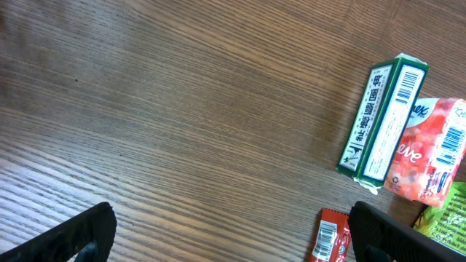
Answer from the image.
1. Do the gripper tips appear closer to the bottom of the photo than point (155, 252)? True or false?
False
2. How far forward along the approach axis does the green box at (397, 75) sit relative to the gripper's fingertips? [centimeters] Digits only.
9.7
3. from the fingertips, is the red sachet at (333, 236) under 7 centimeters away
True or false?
False
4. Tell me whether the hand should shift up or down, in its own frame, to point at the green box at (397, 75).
up
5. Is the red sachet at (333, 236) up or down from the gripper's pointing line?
down
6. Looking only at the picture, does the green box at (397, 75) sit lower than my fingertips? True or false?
False
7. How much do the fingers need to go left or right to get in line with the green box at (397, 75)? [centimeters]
right: 11.7
